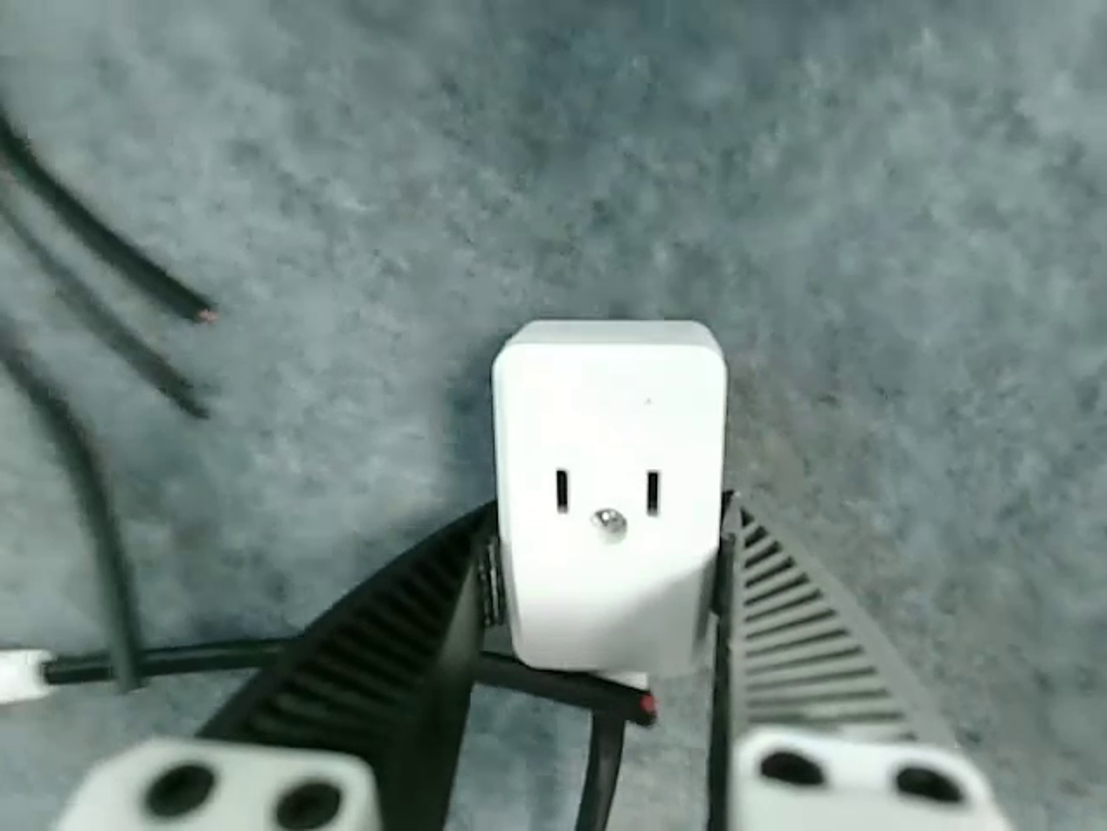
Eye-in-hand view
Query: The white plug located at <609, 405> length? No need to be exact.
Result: It's about 2 inches long.
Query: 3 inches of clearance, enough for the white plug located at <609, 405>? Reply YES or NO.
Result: YES.
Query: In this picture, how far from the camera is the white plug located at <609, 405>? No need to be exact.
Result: That's 4 inches.
